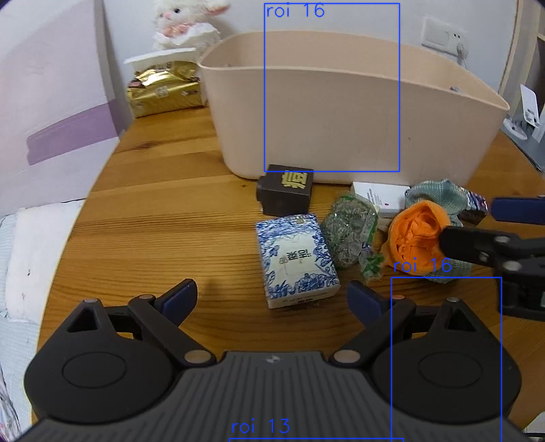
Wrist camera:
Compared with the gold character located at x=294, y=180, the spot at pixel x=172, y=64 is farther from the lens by 5 in.
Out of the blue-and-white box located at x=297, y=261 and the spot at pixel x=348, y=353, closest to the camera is the spot at pixel x=348, y=353.
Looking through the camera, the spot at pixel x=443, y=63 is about 9 in away.
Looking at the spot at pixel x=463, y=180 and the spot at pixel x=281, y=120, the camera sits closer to the spot at pixel x=281, y=120.
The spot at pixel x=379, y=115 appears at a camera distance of 6 in.
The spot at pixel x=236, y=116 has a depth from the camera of 7 in.
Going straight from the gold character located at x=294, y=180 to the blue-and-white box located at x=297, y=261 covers 3 in.
